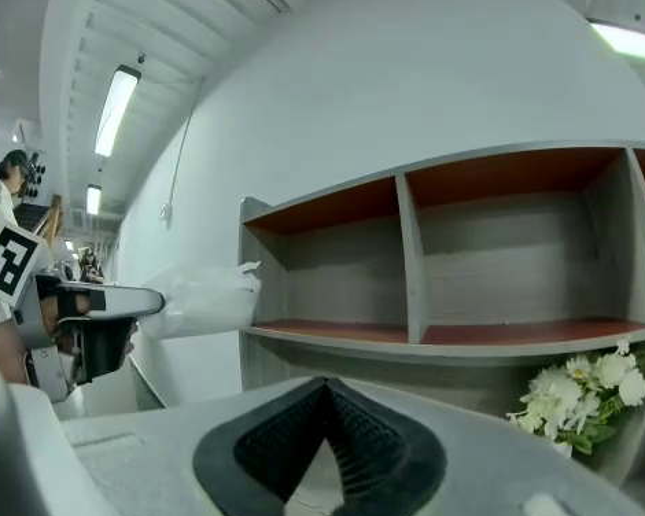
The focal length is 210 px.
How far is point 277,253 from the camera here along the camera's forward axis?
0.47 meters

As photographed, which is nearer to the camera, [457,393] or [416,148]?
[457,393]

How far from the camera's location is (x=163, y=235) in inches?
43.25

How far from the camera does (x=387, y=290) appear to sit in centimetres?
35.4

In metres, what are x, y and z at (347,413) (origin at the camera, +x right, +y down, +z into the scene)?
(0.011, 0.070, 0.078)

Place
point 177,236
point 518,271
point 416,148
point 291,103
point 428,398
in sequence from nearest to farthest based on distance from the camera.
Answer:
point 518,271 < point 428,398 < point 416,148 < point 291,103 < point 177,236

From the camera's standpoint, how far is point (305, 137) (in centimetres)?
51.6

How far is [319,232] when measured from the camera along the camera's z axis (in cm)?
45.3

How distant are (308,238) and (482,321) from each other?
1.229ft

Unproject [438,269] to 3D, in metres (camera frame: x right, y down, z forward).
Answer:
(0.190, 0.016, 0.311)

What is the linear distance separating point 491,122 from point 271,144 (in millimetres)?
564

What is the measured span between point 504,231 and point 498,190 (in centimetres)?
6.5

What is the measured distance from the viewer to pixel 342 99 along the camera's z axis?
1.534ft

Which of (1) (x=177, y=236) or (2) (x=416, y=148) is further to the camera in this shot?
(1) (x=177, y=236)

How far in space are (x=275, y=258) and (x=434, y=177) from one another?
348 millimetres

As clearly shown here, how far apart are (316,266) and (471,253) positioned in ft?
0.98

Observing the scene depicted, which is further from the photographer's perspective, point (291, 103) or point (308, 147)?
point (291, 103)

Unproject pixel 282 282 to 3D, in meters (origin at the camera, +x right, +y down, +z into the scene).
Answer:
(-0.093, 0.054, 0.470)

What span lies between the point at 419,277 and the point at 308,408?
0.21 metres

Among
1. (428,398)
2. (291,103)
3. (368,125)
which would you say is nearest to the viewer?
(428,398)

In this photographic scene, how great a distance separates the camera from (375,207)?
13.40 inches

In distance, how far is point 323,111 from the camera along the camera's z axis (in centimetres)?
49.7

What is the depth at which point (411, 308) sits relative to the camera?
0.21 m
